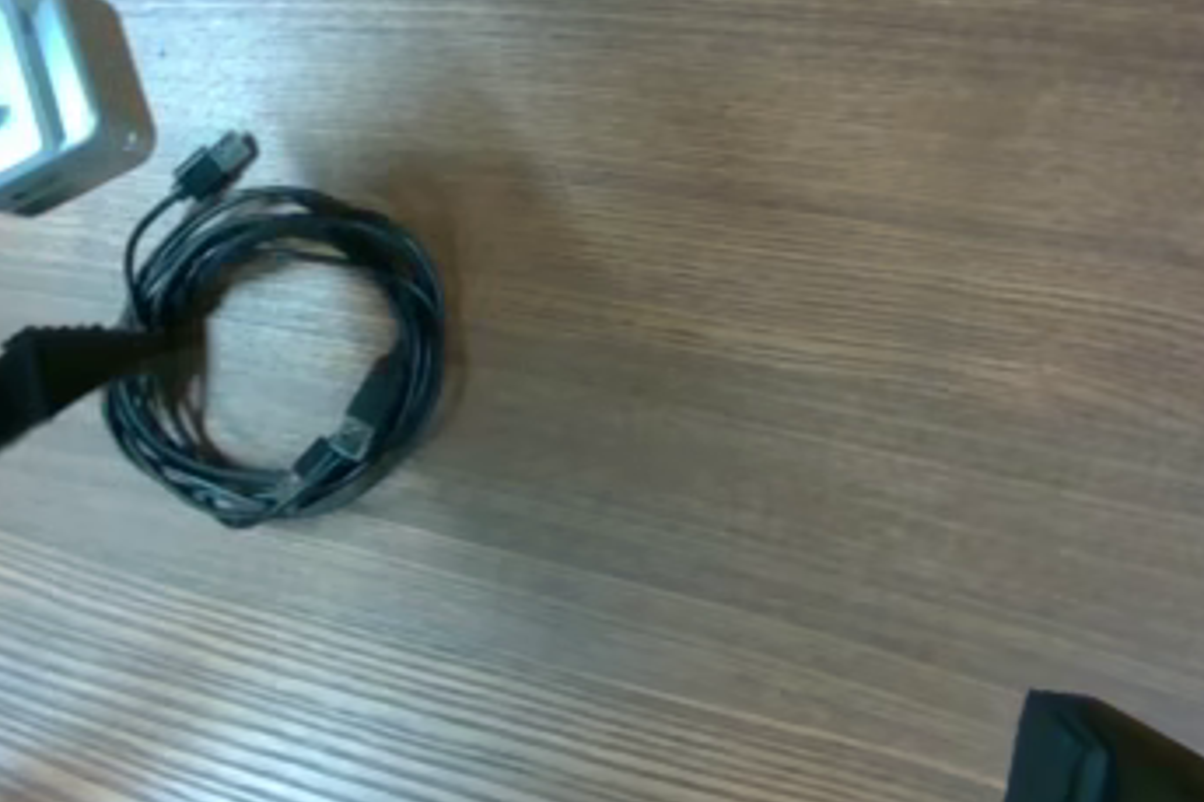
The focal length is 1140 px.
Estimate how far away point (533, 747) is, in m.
0.41
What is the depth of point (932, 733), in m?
0.36
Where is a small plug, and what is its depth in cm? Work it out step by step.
Pixel: (215, 162)
Edges: (175, 189), (255, 144)
Span in pixels = √((255 - 175)² + (189 - 144)²) = 92 px
Actual span ≈ 3.6 cm
Depth = focal length · actual span / span in pixels = 1140 · 3.6 / 92 = 44.6 cm
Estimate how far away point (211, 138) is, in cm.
44.9
